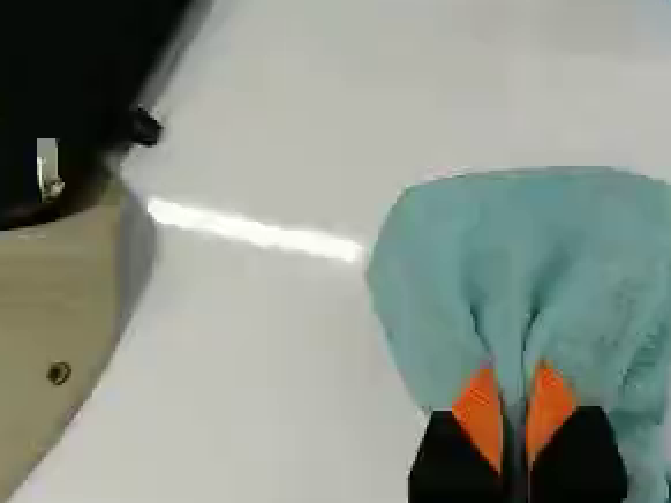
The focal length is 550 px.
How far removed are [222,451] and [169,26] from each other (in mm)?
281

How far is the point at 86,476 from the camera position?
305mm

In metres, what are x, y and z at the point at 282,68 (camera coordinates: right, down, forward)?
(-0.030, -0.119, 0.397)

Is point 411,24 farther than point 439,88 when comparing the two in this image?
Yes

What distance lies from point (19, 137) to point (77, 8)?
9.9cm

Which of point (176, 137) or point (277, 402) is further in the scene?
point (176, 137)

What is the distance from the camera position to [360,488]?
258 millimetres

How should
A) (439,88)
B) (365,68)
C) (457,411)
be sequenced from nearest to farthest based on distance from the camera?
(457,411), (439,88), (365,68)

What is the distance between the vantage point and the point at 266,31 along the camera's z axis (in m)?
0.417

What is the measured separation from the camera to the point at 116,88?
386 millimetres

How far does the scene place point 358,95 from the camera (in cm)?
36.9

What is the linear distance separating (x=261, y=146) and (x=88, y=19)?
0.130 m

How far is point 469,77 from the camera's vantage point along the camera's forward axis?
35.1cm

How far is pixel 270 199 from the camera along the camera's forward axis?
35.1cm

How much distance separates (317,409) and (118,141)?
0.223m

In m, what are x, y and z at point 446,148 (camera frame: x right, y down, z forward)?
(0.065, -0.062, 0.331)

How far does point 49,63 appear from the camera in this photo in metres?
0.388
